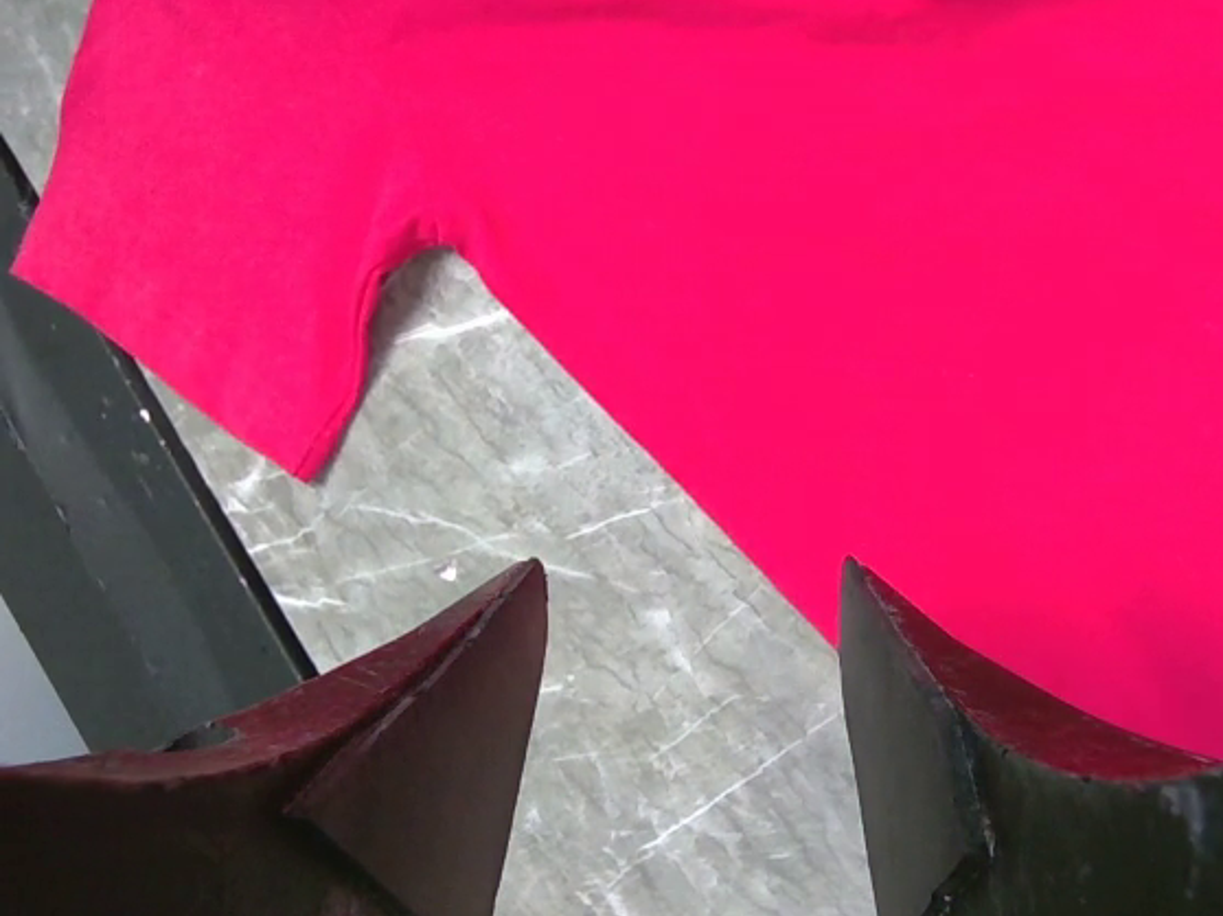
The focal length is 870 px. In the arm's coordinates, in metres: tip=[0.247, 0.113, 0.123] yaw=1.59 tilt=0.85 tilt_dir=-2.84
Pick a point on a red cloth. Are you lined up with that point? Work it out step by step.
Red cloth: at (991, 285)
Going straight down, the gripper lands at: (822, 516)
Error right in the picture ≈ 0.047 m
Error up in the picture ≈ 0.065 m
Picture right, in the arm's axes = (cos(yaw), sin(yaw)) = (cos(1.59), sin(1.59)) = (-0.019, 1.000)
Picture up, in the arm's axes = (-sin(yaw), cos(yaw)) = (-1.000, -0.019)
Move = error right × picture right + error up × picture up = 0.047 × (-0.019, 1.000) + 0.065 × (-1.000, -0.019) = (-0.066, 0.046) m
Target = tip + move = (0.247, 0.113) + (-0.066, 0.046) = (0.181, 0.159) m
Distance to move = √((-0.066)² + 0.046²) = 0.080 m
Lined up (within 0.02 m)? 0.080 ≥ 0.02, so no
